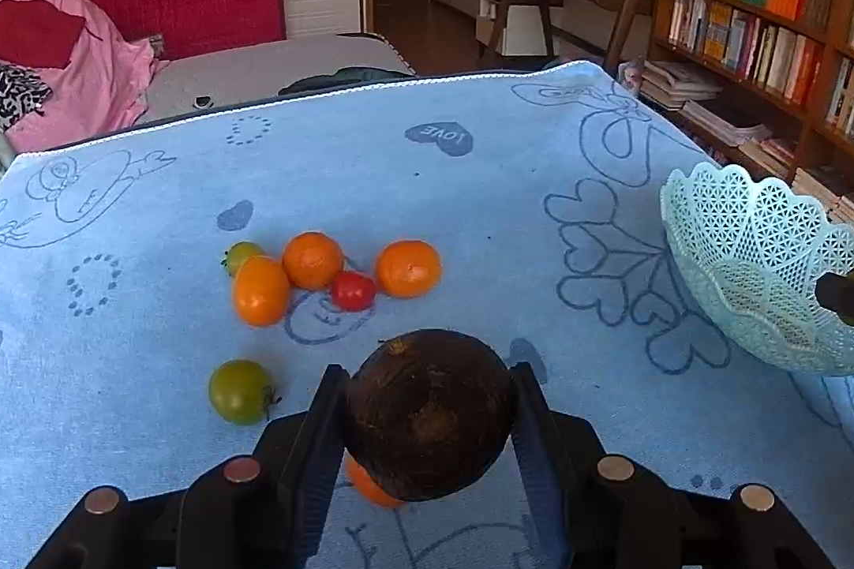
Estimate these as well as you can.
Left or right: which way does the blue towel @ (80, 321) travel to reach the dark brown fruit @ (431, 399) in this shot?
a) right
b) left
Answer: a)
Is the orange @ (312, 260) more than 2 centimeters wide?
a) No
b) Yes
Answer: b)
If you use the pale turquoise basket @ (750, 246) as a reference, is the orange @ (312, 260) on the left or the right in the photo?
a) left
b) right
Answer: a)
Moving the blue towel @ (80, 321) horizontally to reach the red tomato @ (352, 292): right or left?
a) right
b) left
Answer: a)
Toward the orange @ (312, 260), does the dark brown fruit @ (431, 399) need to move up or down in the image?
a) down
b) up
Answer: b)
